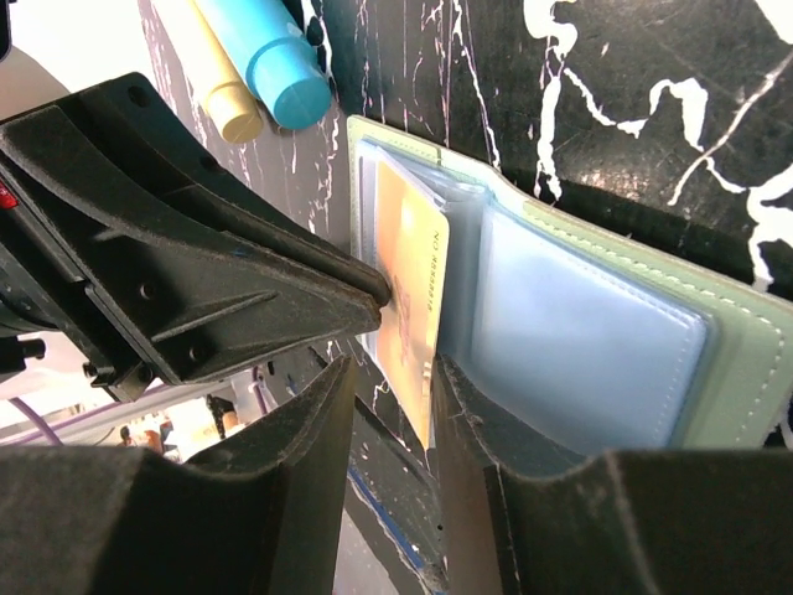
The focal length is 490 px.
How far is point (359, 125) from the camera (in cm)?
18.2
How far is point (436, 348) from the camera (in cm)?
15.0
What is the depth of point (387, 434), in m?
0.26
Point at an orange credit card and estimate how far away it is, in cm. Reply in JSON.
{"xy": [411, 234], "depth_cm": 14.2}
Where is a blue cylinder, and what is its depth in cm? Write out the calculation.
Position in the image: (270, 55)
Opposite edges: (238, 73), (301, 31)
Size in the image = √((301 − 238)² + (73 − 31)²) = 76 px
Physical size ≈ 3.0 cm
Distance from the camera = focal length × physical size / size in the image = 490 × 3.0 / 76 = 19.3 cm
